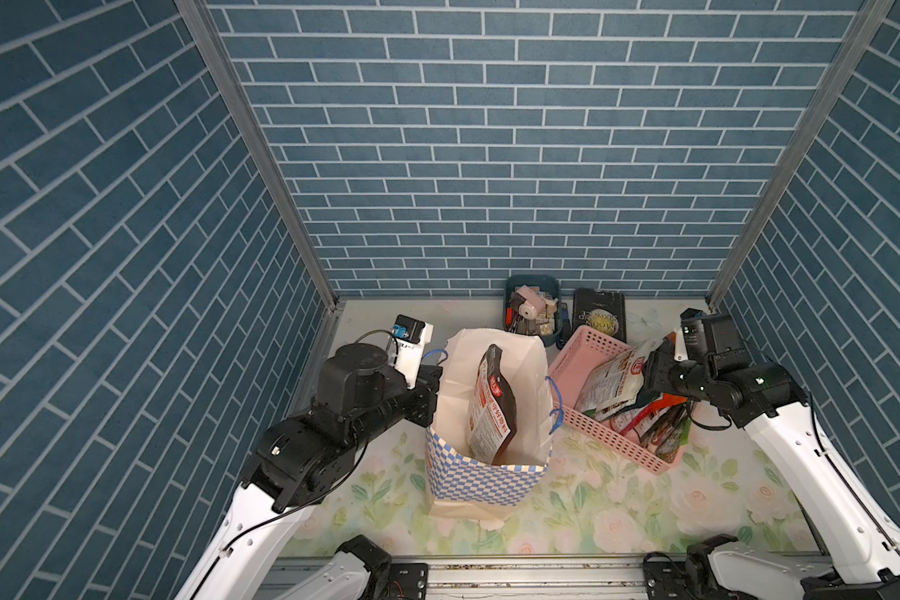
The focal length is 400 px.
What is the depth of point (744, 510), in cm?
85.0
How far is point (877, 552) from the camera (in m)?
0.391
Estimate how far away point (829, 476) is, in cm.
43.2
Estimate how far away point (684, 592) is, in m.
0.743
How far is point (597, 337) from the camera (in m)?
1.061
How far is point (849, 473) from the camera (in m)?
0.435
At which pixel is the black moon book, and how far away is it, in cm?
(584, 301), 122.2 cm
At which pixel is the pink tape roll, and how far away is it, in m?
(533, 306), 1.117 m
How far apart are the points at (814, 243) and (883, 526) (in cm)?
67.5
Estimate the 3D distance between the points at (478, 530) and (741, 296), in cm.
94.4
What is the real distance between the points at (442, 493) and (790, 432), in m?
0.526
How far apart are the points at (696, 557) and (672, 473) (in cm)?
23.7
